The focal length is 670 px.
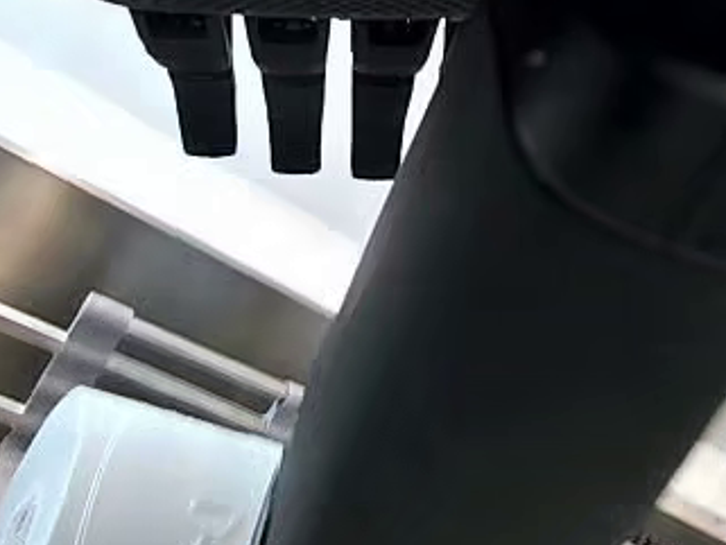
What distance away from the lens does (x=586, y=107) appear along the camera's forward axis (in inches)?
1.84

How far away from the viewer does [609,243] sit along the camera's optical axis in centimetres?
4.9

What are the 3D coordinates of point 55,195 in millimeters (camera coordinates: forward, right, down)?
(327, -150, -38)

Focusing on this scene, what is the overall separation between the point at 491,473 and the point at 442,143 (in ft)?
0.095

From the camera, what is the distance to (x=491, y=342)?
5.6 centimetres

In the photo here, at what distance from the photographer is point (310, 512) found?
76 millimetres

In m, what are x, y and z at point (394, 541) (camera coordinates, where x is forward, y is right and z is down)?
(0.070, 0.003, 0.026)

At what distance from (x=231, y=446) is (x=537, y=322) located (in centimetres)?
9.9

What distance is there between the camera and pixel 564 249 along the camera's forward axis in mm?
51

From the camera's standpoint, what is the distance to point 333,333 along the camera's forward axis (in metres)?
0.073

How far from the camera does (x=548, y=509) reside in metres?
0.062

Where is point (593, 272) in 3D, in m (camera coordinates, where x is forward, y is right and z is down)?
(0.051, 0.017, 0.000)

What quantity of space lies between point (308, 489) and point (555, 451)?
1.15 inches

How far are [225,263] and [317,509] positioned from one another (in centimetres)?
29.2

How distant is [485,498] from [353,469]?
0.013 m

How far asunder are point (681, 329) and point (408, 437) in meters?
0.025

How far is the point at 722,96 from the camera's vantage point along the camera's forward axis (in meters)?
0.044

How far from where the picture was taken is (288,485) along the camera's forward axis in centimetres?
8.1
